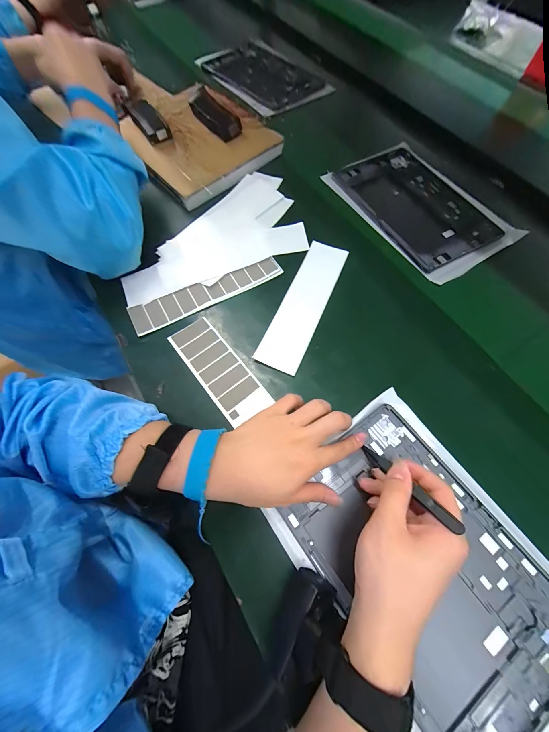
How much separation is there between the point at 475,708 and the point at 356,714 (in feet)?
0.450

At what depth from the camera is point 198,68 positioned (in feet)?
2.035

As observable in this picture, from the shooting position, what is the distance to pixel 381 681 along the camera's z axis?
0.546ft

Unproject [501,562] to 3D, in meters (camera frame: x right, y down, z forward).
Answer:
(0.214, 0.185, 0.248)

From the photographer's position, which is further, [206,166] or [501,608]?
[206,166]

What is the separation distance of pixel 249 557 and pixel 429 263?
1.468 feet

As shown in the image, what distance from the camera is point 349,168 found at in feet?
1.570

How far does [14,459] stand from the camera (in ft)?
0.746

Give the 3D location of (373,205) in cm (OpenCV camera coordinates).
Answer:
(16.2, -26.3, 43.2)

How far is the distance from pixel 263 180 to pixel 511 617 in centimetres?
63.0

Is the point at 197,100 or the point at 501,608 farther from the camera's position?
the point at 197,100

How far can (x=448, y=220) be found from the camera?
1.409 ft

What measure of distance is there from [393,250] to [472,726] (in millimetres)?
502

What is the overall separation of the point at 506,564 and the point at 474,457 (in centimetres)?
9.8

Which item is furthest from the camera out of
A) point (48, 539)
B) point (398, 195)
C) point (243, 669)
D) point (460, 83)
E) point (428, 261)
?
point (460, 83)

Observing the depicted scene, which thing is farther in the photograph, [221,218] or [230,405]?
[221,218]

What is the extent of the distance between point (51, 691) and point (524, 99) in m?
1.222

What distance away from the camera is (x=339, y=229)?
15.97 inches

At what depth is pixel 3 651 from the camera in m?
0.143

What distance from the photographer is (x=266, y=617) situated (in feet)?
0.799

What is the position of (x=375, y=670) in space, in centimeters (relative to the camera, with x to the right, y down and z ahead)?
(6.5, 19.6, 16.9)

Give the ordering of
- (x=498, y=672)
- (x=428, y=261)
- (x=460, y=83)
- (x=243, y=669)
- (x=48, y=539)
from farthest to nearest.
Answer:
(x=460, y=83), (x=428, y=261), (x=243, y=669), (x=498, y=672), (x=48, y=539)

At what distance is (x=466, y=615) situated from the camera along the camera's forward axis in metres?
0.237
